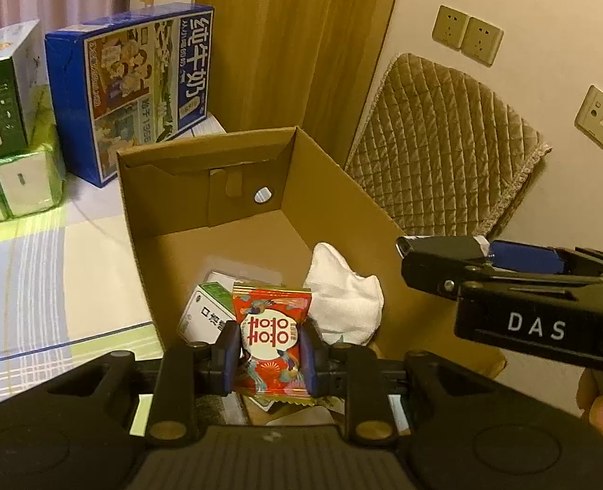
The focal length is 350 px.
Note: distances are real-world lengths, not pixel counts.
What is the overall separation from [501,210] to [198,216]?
54.6 centimetres

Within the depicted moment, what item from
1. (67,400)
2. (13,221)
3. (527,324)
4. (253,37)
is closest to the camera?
(67,400)

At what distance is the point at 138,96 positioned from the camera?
0.436 meters

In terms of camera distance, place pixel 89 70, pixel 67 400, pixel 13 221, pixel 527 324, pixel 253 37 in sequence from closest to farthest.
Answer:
pixel 67 400 → pixel 527 324 → pixel 89 70 → pixel 13 221 → pixel 253 37

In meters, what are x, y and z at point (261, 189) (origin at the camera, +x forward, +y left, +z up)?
(0.446, 0.051, 0.071)

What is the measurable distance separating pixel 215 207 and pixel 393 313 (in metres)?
0.241

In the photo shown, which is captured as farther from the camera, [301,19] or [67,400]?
[301,19]

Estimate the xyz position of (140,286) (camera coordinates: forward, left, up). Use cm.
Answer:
(35.5, 17.5, -4.6)

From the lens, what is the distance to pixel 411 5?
685mm

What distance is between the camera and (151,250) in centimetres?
38.9

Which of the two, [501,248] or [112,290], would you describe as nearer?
[501,248]

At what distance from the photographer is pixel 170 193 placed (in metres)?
0.371

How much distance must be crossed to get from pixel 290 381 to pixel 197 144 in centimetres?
28.1

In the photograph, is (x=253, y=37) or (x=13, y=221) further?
(x=253, y=37)

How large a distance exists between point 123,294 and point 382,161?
26.71 inches

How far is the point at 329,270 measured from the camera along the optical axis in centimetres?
33.9

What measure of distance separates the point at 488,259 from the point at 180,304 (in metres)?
0.292

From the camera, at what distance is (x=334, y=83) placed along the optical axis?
2.684 feet

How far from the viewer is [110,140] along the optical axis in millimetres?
422

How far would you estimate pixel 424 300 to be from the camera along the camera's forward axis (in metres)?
0.290

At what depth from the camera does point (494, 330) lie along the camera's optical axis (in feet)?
0.341

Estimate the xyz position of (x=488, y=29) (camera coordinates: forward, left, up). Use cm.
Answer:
(55.4, -40.0, 44.1)

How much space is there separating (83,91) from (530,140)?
0.710 m
